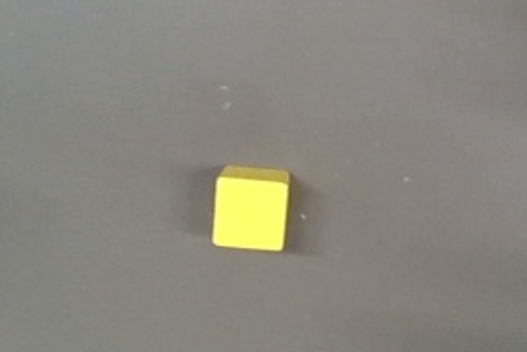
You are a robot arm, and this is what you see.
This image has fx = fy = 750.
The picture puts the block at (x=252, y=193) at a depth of 52cm.
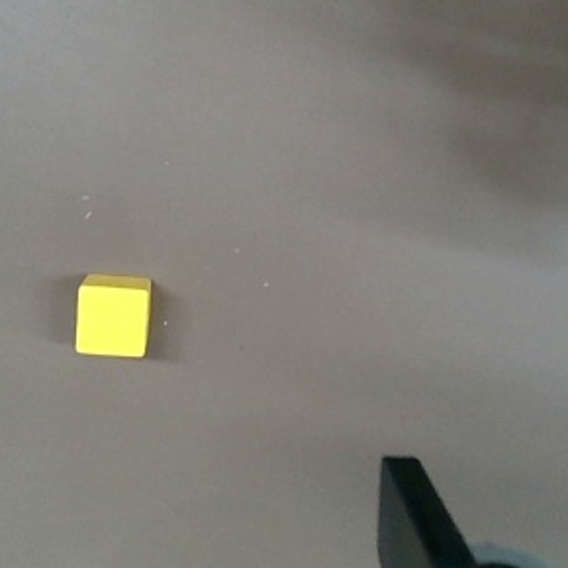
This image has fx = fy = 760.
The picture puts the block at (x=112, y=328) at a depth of 54cm.
